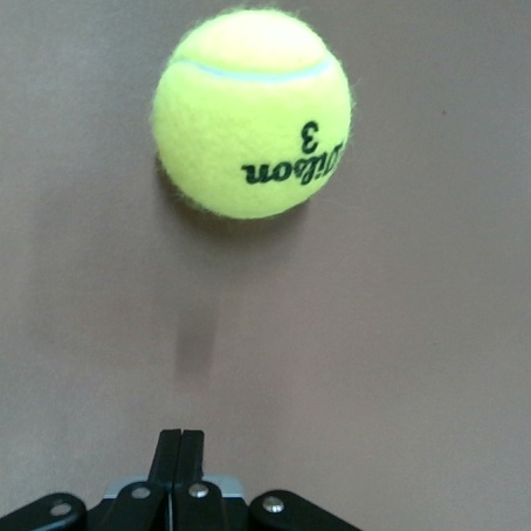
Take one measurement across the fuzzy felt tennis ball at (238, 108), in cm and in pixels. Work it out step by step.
Real span ≈ 6.6 cm
Edges: (163, 73), (341, 156)
Span in pixels = √((341 - 163)² + (156 - 73)²) = 196 px
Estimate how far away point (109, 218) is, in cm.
17.7
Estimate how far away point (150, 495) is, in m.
0.116
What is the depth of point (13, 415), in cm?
17.8
